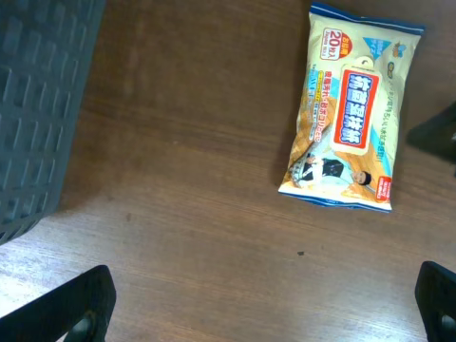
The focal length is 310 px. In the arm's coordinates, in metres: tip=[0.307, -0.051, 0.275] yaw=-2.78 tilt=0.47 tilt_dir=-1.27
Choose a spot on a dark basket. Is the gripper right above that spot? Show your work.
Dark basket: at (29, 37)
Spot straight below the gripper: (259, 201)
Gap right in the image ≈ -0.187 m
Gap up in the image ≈ 0.141 m
Image right, in the arm's axes = (cos(yaw), sin(yaw)) = (cos(-2.78), sin(-2.78)) = (-0.935, -0.354)
Image up, in the arm's axes = (-sin(yaw), cos(yaw)) = (0.354, -0.935)
Move = gap right × image right + gap up × image up = -0.187 × (-0.935, -0.354) + 0.141 × (0.354, -0.935) = (0.225, -0.066) m
Target = tip + move = (0.307, -0.051) + (0.225, -0.066) = (0.532, -0.117) m
Length of the move = √(0.225² + (-0.066)²) = 0.234 m
Lined up (within 0.02 m)? 0.234 ≥ 0.02, so no
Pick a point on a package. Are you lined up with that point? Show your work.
Package: at (360, 52)
Spot straight below the gripper: (259, 201)
Gap right in the image ≈ 0.113 m
Gap up in the image ≈ 0.173 m
Image right, in the arm's axes = (cos(yaw), sin(yaw)) = (cos(-2.78), sin(-2.78)) = (-0.935, -0.354)
Image up, in the arm's axes = (-sin(yaw), cos(yaw)) = (0.354, -0.935)
Move = gap right × image right + gap up × image up = 0.113 × (-0.935, -0.354) + 0.173 × (0.354, -0.935) = (-0.044, -0.202) m
Target = tip + move = (0.307, -0.051) + (-0.044, -0.202) = (0.263, -0.253) m
Length of the move = √((-0.044)² + (-0.202)²) = 0.207 m
Lined up (within 0.02 m)? 0.207 ≥ 0.02, so no
